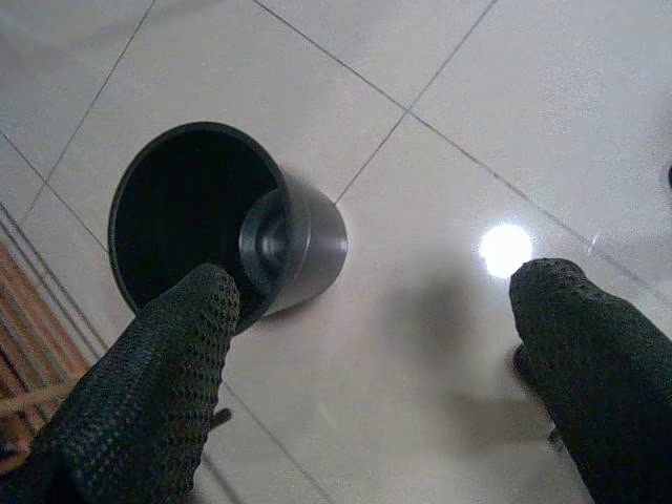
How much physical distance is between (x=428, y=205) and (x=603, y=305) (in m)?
0.58

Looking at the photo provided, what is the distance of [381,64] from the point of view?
66.5cm

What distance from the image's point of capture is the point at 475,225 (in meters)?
0.62

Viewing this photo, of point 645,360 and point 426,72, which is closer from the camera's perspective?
point 645,360

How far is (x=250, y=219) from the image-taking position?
2.364ft

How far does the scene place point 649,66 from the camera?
552mm

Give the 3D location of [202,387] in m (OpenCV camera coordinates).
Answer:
(-0.025, 0.025, 0.078)

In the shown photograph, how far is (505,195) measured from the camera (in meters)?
0.60

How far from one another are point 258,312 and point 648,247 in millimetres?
498

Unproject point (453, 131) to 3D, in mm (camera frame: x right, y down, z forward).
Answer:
(171, -173, 629)

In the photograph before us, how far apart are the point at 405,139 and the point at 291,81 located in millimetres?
223

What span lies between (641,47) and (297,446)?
0.76 metres

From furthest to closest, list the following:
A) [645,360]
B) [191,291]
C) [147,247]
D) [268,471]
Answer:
1. [268,471]
2. [147,247]
3. [191,291]
4. [645,360]

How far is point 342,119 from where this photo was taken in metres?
0.68

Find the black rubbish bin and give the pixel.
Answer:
(211,226)

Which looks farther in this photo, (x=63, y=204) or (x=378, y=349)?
(x=63, y=204)

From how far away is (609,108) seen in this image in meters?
0.56

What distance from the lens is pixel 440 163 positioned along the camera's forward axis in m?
0.63
